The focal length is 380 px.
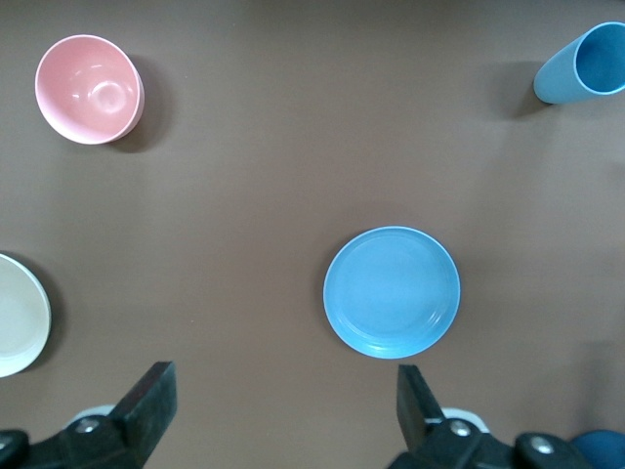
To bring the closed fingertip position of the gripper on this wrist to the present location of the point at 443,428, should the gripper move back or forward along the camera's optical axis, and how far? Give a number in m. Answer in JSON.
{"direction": "back", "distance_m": 0.059}

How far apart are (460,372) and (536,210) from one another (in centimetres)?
27.2

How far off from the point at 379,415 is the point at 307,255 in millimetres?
282

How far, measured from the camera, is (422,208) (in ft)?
1.82

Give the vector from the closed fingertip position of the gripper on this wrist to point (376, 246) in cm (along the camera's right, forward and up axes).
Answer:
(10.1, 39.4, 4.4)

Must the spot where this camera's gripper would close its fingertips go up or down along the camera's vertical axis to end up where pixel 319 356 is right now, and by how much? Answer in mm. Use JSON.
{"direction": "down", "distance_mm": 126}

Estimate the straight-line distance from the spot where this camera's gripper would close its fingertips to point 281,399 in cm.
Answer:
47.6

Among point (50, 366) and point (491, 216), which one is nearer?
point (491, 216)

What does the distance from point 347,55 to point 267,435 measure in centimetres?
59.1

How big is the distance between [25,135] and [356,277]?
527 mm

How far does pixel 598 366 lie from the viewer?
583 millimetres

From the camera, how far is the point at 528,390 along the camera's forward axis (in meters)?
0.59

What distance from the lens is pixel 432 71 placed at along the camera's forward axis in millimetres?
529

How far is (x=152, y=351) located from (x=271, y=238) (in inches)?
10.20

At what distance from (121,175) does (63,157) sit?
3.47 inches

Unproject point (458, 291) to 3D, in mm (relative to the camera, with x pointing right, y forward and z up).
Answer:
(209, 549, -81)

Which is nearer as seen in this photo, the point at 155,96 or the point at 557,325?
the point at 155,96

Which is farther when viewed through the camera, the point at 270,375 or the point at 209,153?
the point at 270,375

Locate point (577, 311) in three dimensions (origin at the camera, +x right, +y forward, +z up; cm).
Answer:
(40.1, 57.2, -11.5)

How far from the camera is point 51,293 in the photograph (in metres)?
0.57

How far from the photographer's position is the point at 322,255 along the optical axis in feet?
1.85

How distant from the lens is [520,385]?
0.59 meters

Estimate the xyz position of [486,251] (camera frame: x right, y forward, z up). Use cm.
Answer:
(25.6, 56.2, -2.3)

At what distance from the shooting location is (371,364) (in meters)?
0.59

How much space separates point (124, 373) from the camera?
59.1 centimetres
